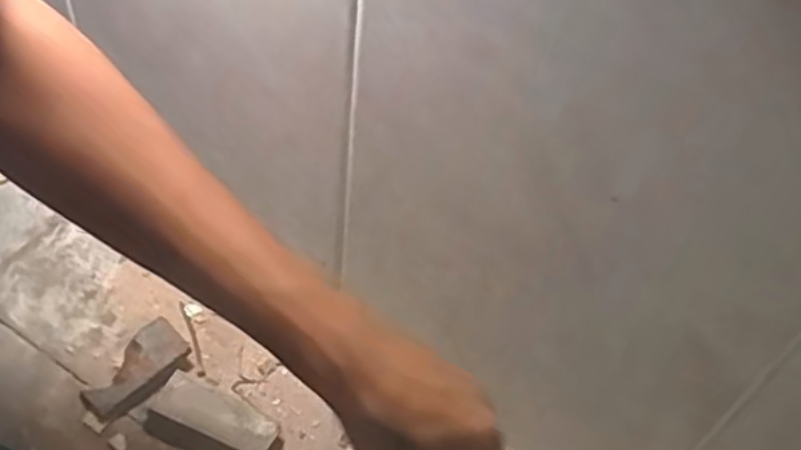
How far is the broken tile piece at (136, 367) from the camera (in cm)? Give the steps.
Edge pixels: (86, 409), (181, 335)
Actual size: about 8.8 cm
Apparent size = sqrt((181 - 86)^2 + (409 - 335)^2) = 120 px
Focal length: about 750 px
Depth = focal length * actual size / apparent size = 750 * 8.8 / 120 = 55.0 cm
